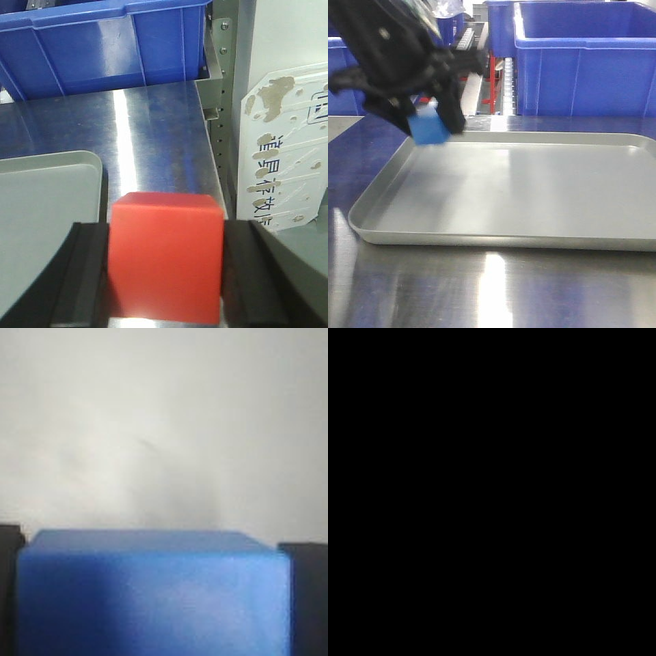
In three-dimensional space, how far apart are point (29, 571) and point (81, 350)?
0.104 m.
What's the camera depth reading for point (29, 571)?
0.095 m.
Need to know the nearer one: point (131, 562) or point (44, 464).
Point (131, 562).
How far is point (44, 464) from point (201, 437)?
0.039 m.
